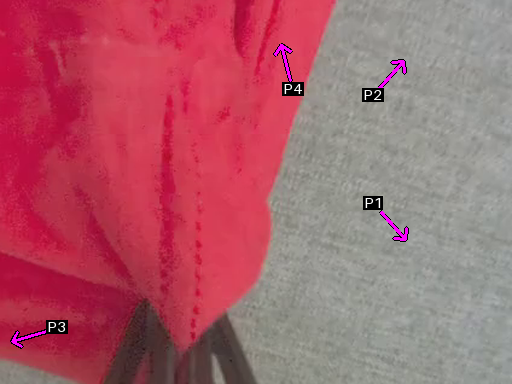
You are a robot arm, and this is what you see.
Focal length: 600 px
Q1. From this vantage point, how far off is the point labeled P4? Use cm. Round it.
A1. Approximately 12 centimeters

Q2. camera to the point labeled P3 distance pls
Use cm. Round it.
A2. Approximately 12 centimeters

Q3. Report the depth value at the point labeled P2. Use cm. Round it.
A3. Approximately 13 centimeters

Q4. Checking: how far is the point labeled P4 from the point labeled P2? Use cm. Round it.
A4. Approximately 3 centimeters

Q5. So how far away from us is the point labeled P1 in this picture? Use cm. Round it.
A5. Approximately 14 centimeters

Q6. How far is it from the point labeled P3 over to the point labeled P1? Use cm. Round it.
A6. Approximately 9 centimeters

